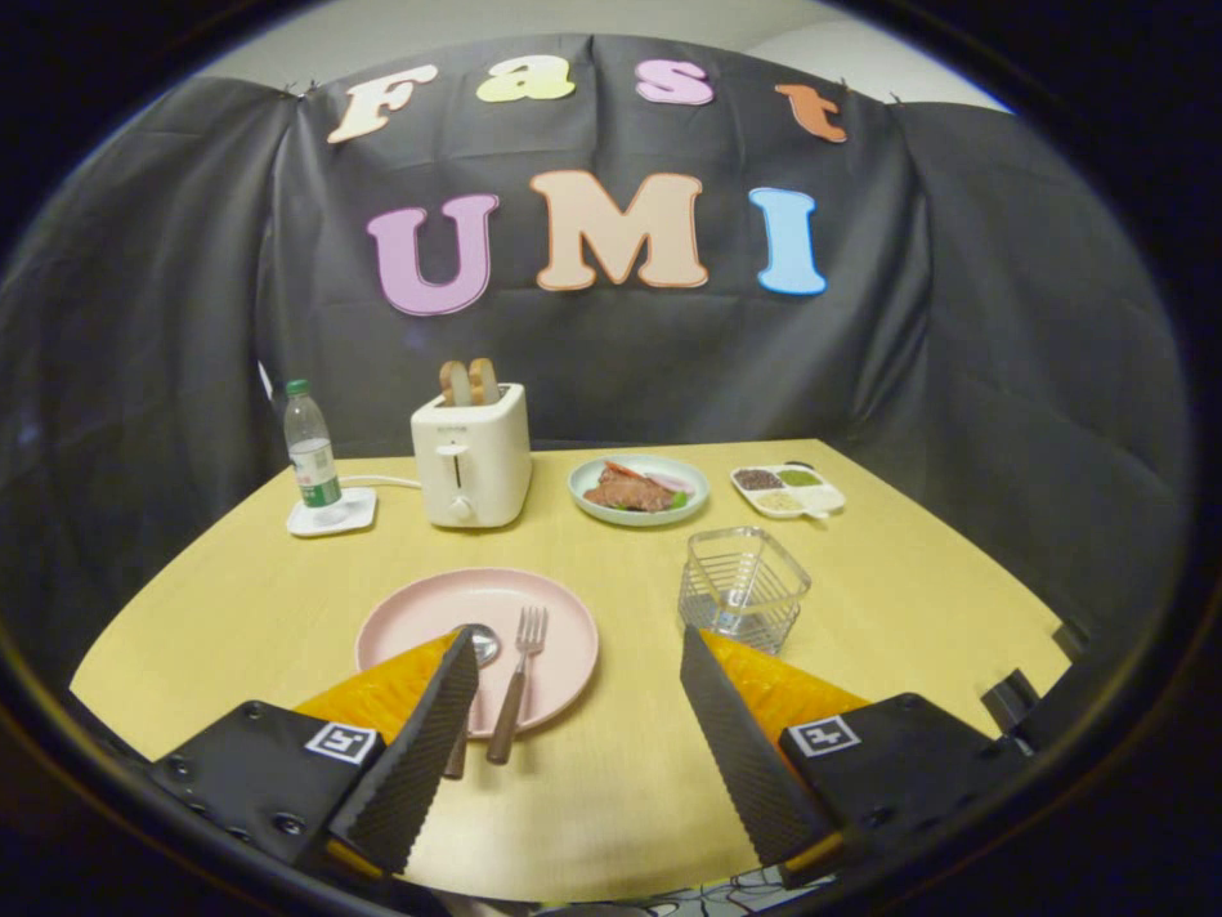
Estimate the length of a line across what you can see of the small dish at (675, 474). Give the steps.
True size ≈ 20.5 cm
Opposite edges: (569, 490), (710, 490)
Apparent size = 710 - 569 = 141 px
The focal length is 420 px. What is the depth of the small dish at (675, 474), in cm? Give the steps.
Depth = focal length × true size / apparent size = 420 × 20.5 / 141 = 61.1 cm
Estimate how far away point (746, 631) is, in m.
0.27
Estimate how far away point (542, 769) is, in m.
0.21
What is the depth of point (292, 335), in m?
0.78
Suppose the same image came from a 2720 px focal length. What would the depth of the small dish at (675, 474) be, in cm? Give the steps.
Depth = focal length × true size / apparent size = 2720 × 20.5 / 141 = 395.5 cm
